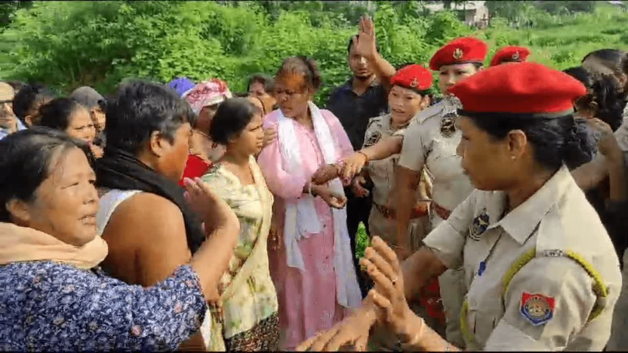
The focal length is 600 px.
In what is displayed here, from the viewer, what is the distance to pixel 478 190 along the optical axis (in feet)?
6.37

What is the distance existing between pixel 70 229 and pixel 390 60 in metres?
9.32

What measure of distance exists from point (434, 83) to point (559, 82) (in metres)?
7.80

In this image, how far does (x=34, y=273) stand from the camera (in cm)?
152

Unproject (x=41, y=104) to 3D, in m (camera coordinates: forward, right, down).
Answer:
(4.39, -2.01, -0.53)

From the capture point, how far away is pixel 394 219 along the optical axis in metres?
3.91

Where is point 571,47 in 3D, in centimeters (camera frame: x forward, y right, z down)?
(1527, 661, -332)

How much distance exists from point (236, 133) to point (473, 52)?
1494 mm

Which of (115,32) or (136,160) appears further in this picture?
(115,32)

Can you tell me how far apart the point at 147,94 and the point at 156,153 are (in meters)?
0.21

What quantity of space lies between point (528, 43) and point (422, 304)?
14839mm

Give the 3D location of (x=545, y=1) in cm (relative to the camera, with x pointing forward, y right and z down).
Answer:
(3353, 1301, -987)

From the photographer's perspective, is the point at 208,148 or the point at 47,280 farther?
the point at 208,148

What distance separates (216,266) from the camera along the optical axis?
1.80 meters

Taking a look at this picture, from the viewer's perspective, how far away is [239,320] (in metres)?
2.84

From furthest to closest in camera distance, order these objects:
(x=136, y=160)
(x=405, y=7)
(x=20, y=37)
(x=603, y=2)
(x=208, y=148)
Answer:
(x=603, y=2) → (x=405, y=7) → (x=20, y=37) → (x=208, y=148) → (x=136, y=160)

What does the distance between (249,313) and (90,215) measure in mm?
1276

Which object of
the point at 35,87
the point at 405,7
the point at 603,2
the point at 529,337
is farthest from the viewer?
the point at 603,2

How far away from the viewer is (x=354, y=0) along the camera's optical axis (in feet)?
80.0

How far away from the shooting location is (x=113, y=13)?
13344mm

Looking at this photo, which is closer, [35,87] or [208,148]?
[208,148]

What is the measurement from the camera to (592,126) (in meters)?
2.81

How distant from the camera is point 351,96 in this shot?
458 cm
